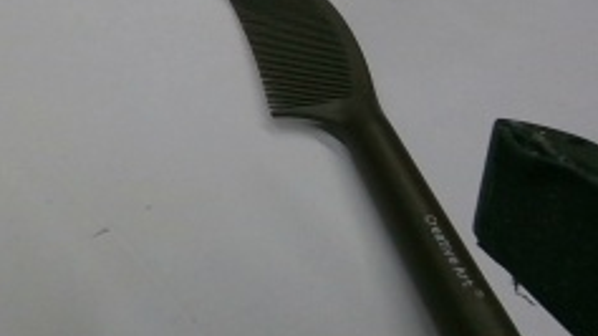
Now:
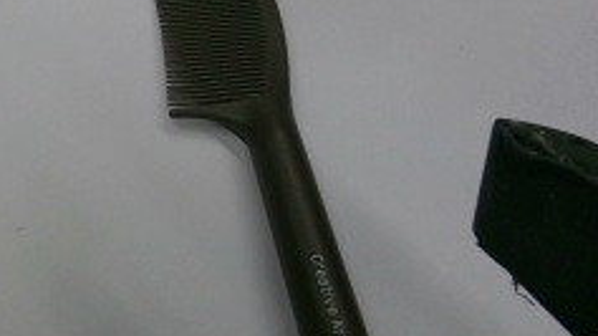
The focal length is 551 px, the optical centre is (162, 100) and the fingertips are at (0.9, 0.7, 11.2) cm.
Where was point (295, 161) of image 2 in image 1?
[392, 145]
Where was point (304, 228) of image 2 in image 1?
[410, 198]
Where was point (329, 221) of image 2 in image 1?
[431, 191]
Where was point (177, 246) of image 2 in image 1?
[292, 220]
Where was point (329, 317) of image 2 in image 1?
[451, 265]
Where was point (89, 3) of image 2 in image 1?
[185, 31]
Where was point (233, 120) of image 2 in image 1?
[328, 118]
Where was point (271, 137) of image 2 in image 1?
[366, 129]
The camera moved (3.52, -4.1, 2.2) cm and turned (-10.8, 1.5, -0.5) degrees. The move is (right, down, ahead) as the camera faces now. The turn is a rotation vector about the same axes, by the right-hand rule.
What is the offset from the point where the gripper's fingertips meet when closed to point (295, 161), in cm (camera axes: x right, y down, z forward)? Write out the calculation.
Match in image 1: (392, 145)
Lens distortion: small
Corrected for the turn = (392, 145) rotated by (10.8, -1.5, 0.5) degrees = (376, 43)
Disparity in y = 43 - 161 = -118 px
Pixels from centre = 43 - 100 = -57 px
Depth = (focal length * move down - pixels from centre * move ahead) / disparity = (551 * (-4.1) - (-57) * 2.2) / (-118) = (-2259.1 - (-125.4)) / (-118) = -2133.7 / (-118) = 18.1 cm
Right of the camera = (x - centre x) * depth / focal length = (295 - 162) * 18.1 / 551 = 4.4 cm
Down from the camera = (y - centre y) * depth / focal length = (161 - 100) * 18.1 / 551 = 2.0 cm
Offset = (right, down, depth) - fingertips = (4.4, 2.0, 18.1) - (0.9, 0.7, 11.2) = (3.5, 1.3, 6.9) cm
Between the fingers? no
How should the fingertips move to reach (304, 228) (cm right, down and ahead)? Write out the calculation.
Match in image 1: (410, 198)
Lens distortion: small
Corrected for the turn = (410, 198) rotated by (10.8, -1.5, 0.5) degrees = (389, 95)
Disparity in y = 95 - 228 = -133 px
Pixels from centre = 95 - 100 = -5 px
Depth = (focal length * move down - pixels from centre * move ahead) / disparity = (551 * (-4.1) - (-5) * 2.2) / (-133) = (-2259.1 - (-11)) / (-133) = -2248.1 / (-133) = 16.9 cm
Right of the camera = (x - centre x) * depth / focal length = (304 - 162) * 16.9 / 551 = 4.4 cm
Down from the camera = (y - centre y) * depth / focal length = (228 - 100) * 16.9 / 551 = 3.9 cm
Offset = (right, down, depth) - fingertips = (4.4, 3.9, 16.9) - (0.9, 0.7, 11.2) = (3.5, 3.2, 5.7) cm
Between the fingers? no
